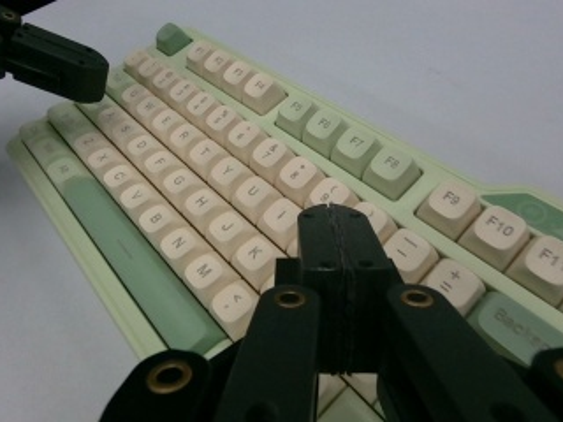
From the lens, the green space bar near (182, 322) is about 0.140 m away.
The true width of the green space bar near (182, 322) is 0.017 m.
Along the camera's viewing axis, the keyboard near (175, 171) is 0.185 m out.
